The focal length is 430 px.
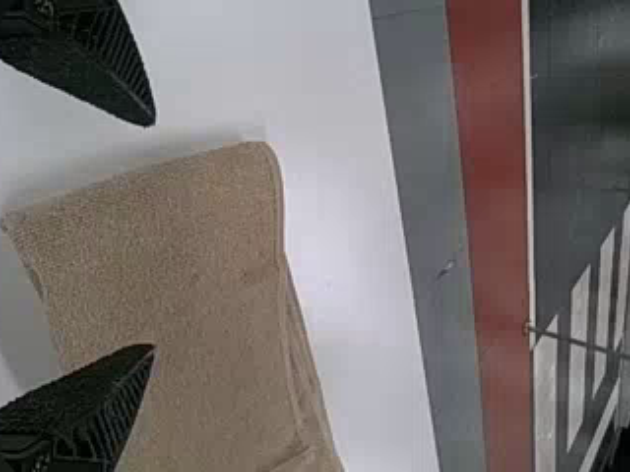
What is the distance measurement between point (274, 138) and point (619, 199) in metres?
5.89

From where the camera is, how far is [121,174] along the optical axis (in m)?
0.29

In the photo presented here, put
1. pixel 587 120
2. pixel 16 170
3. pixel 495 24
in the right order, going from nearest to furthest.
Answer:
pixel 16 170 < pixel 495 24 < pixel 587 120

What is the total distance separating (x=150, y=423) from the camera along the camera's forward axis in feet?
1.06

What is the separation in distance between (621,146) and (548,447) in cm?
338.5

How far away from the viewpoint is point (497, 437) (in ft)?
10.43

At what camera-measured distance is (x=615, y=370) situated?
640.0 centimetres

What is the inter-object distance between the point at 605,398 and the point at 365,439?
24.106ft

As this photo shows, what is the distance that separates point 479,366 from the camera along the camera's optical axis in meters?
2.75

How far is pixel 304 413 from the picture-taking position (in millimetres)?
424

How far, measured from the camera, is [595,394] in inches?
222.45

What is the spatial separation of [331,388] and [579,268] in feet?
14.79

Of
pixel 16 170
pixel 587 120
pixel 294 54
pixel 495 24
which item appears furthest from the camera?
pixel 587 120

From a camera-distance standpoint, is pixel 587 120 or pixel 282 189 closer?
pixel 282 189

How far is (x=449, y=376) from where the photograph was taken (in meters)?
2.46

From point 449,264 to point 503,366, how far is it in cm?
129.0

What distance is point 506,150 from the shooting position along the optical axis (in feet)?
8.41

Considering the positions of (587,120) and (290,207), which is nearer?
(290,207)

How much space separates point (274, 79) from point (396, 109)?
4.920 ft

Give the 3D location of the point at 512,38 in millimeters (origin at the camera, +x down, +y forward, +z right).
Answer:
(-1146, 2417, 1145)

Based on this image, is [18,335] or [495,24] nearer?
[18,335]

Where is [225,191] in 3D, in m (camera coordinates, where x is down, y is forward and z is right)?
(-0.035, 0.336, -0.070)

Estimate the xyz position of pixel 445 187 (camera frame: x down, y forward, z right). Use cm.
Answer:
(-24.2, 212.2, 65.7)
